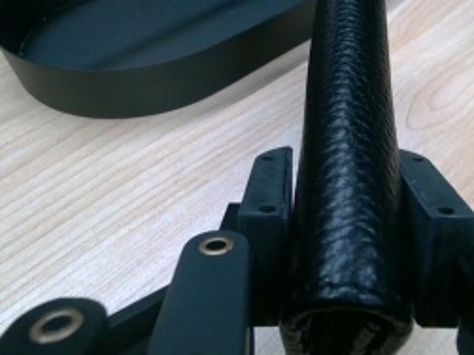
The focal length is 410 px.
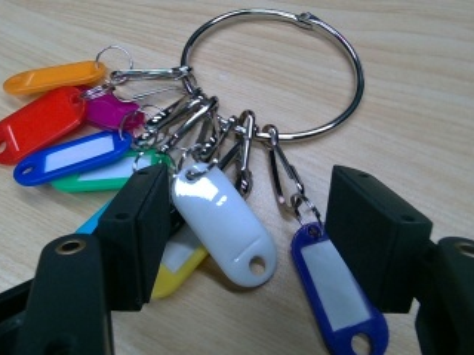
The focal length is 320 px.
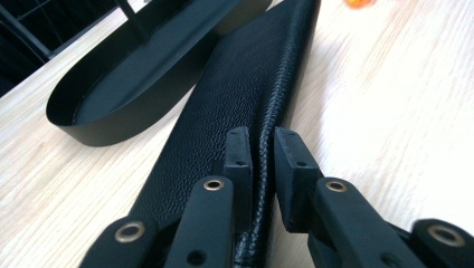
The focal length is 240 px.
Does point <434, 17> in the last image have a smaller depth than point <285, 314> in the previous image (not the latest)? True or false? False.
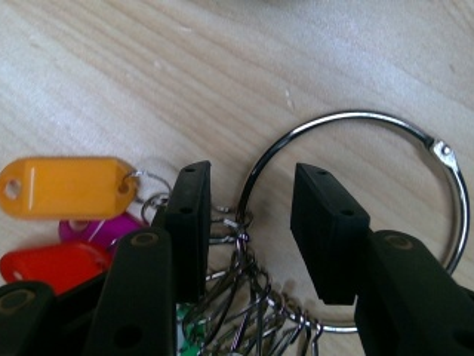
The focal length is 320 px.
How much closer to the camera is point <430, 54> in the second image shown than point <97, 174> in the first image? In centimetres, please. 3.2
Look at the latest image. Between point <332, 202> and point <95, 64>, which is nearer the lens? point <332, 202>
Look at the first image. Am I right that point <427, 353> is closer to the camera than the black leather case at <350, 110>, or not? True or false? False.
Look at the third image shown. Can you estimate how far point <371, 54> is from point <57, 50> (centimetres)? 166.6
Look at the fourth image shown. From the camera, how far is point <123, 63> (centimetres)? 10.7
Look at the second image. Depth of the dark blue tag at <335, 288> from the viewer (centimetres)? 11.0
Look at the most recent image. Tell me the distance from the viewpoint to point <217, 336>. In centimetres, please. 12.3
